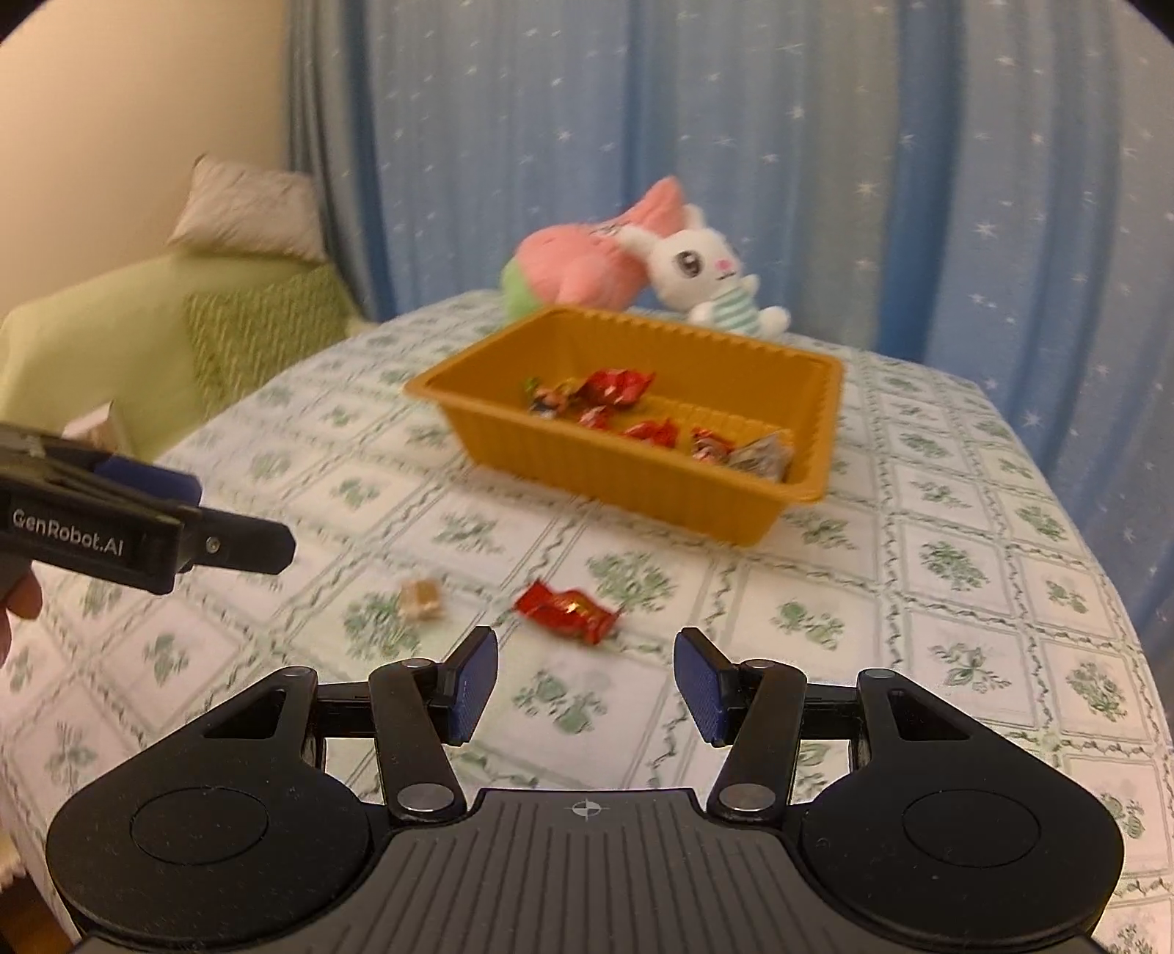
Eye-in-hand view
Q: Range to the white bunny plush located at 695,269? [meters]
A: Estimated at 0.511 m.
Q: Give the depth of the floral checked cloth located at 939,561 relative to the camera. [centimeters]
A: Around 30.3 cm.
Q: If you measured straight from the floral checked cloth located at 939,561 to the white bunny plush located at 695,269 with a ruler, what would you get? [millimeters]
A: Estimated: 365 mm.
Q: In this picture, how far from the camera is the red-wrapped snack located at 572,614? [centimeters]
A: Around 24.9 cm.
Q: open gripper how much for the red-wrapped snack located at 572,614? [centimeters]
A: Around 2.2 cm, I'd say.
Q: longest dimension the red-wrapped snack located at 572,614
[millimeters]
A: around 45 mm
